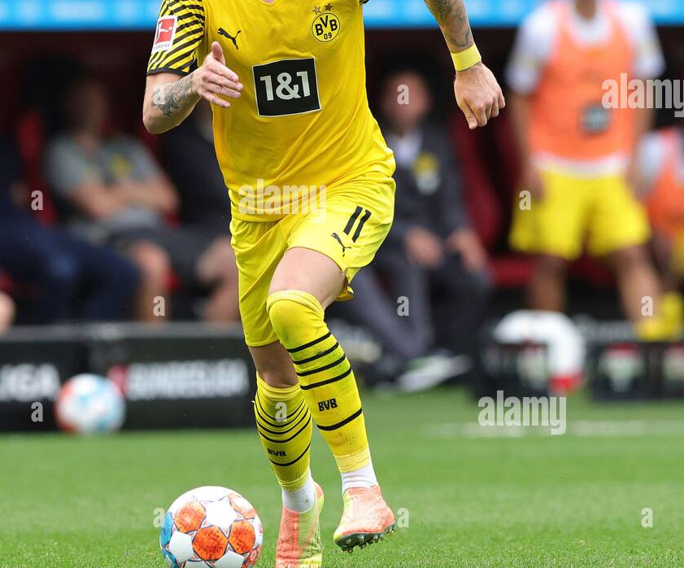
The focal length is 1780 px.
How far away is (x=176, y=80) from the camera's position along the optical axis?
5.97m

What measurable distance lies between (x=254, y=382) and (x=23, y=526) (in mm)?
5175

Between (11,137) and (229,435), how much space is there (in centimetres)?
514

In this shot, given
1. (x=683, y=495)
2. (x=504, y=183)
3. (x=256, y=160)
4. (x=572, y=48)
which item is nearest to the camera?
(x=256, y=160)

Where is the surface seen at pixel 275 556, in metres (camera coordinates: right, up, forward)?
(-0.25, -1.01, 6.64)

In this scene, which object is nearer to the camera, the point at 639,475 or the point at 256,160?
the point at 256,160

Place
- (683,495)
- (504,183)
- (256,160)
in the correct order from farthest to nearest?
(504,183) > (683,495) > (256,160)

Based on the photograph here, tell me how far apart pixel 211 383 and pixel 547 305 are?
355cm

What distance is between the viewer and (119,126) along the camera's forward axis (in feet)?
55.6

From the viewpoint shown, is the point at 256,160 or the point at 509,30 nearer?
the point at 256,160

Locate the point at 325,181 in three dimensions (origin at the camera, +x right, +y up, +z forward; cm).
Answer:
(-6, 38, 659)

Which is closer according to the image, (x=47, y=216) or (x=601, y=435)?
(x=601, y=435)

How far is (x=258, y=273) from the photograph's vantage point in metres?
6.56

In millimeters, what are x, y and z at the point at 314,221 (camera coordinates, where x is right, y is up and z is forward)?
(-99, 223, 6383)

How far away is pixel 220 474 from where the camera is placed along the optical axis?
31.5 ft

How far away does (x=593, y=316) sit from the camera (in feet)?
58.4

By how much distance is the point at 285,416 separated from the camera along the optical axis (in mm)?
6534

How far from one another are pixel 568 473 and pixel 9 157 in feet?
23.3

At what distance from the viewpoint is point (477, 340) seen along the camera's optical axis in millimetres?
14247

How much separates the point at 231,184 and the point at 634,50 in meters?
8.98

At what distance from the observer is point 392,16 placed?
15.3 meters

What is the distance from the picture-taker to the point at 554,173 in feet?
49.8

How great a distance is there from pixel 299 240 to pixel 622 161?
30.7 feet
